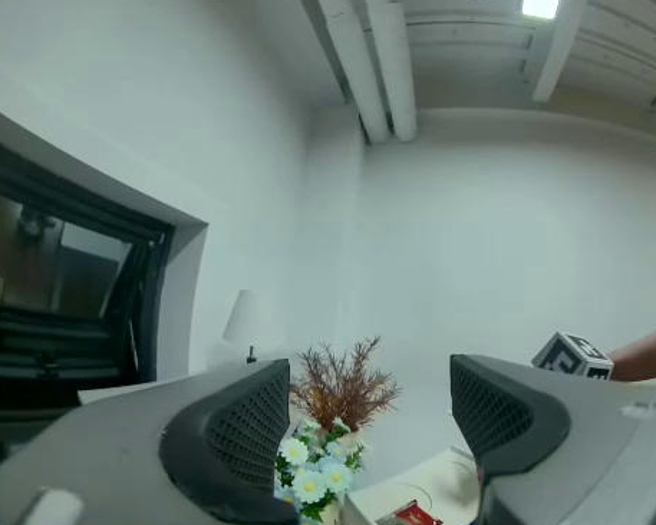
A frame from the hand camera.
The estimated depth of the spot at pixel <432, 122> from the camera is 1.3 m.
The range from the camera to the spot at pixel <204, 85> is 0.7 m.
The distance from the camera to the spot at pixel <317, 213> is 1.3 m.
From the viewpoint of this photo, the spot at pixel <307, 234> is 1.3 m away.
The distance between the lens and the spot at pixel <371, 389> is 0.4 m.
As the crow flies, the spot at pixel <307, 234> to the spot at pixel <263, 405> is 1.3 m.
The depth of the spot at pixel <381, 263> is 1.3 m.
